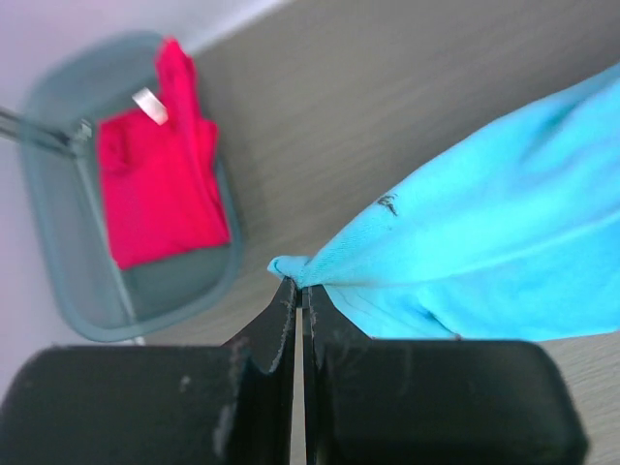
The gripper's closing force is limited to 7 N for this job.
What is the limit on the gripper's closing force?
7 N
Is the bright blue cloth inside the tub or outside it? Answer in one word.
Outside
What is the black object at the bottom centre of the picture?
A robot gripper
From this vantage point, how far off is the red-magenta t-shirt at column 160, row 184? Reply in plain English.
The red-magenta t-shirt at column 160, row 184 sits 0.496 m from the camera.
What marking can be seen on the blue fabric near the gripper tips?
There is a small dark mark on the blue fabric.
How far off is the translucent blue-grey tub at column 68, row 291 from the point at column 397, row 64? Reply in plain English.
The vector from the point at column 397, row 64 to the translucent blue-grey tub at column 68, row 291 has a length of 0.500 m.
